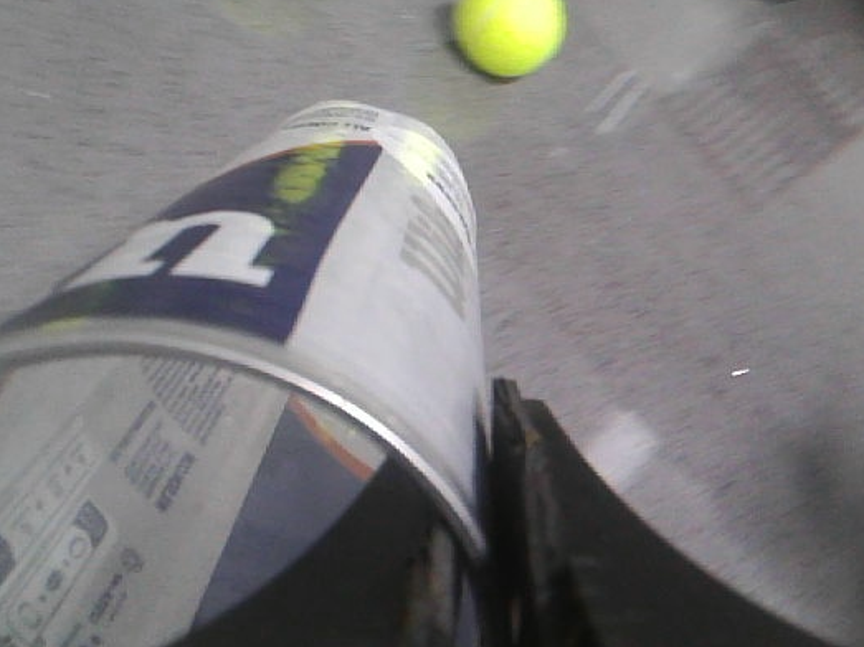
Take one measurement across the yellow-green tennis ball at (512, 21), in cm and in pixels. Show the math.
Physical size ≈ 7.0 cm
Edge pixels: (453, 21), (565, 21)
Size in the image = 565 - 453 = 112 px
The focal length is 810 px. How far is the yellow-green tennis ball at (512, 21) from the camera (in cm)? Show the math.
Distance from the camera = focal length × physical size / size in the image = 810 × 7.0 / 112 = 50.6 cm
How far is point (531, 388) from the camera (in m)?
0.384
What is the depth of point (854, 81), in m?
0.836
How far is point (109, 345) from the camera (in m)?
0.089
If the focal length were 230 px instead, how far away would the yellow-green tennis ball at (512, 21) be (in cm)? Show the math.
Distance from the camera = focal length × physical size / size in the image = 230 × 7.0 / 112 = 14.4 cm
